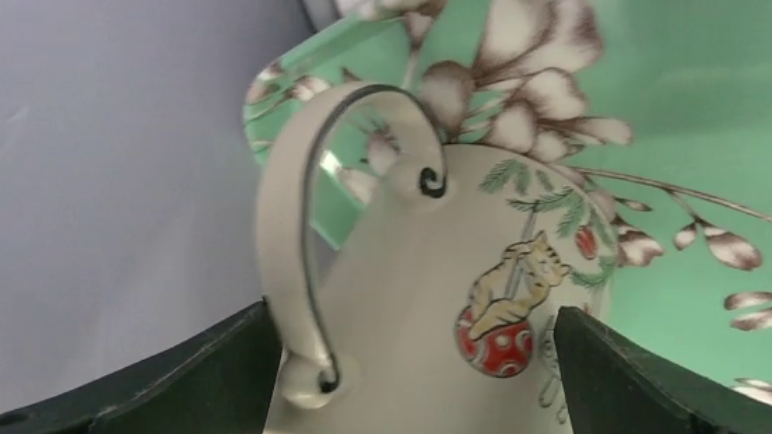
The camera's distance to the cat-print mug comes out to 5.2 in.
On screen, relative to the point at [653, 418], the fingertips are higher.
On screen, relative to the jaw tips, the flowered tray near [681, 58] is higher.
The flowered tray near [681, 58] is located 3.8 in from the end effector's fingertips.
